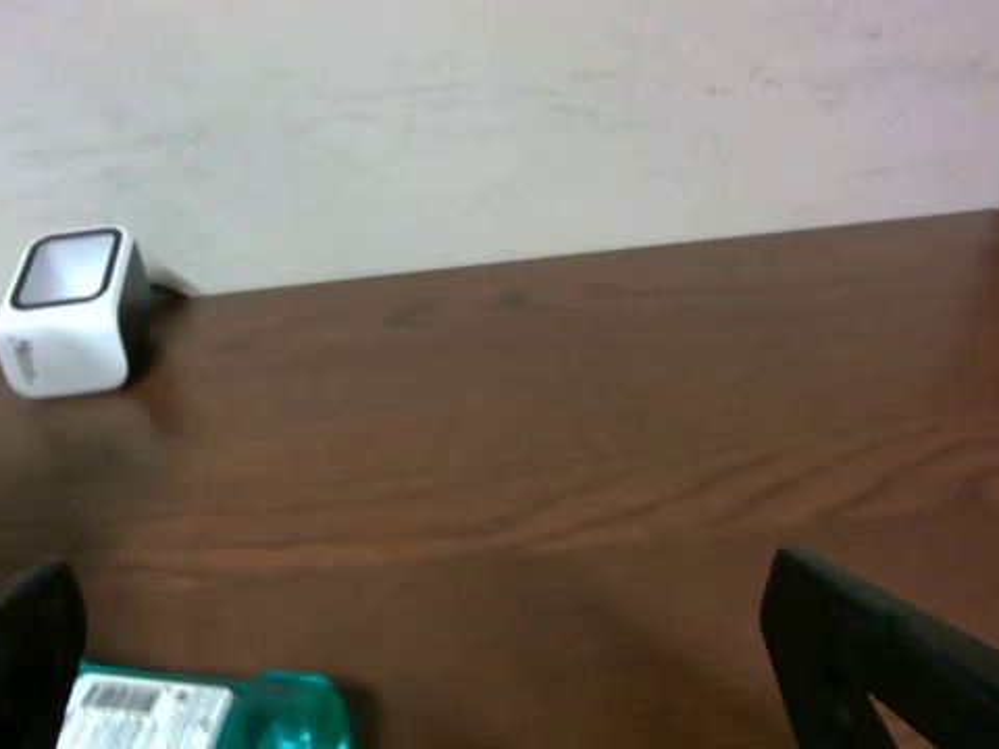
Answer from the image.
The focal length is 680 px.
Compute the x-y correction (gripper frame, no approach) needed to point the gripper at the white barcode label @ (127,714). Left 93 millimeters; down 122 millimeters.
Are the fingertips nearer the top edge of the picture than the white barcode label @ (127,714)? Yes.
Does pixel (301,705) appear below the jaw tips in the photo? Yes.
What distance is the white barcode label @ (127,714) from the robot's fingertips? About 174 millimeters.
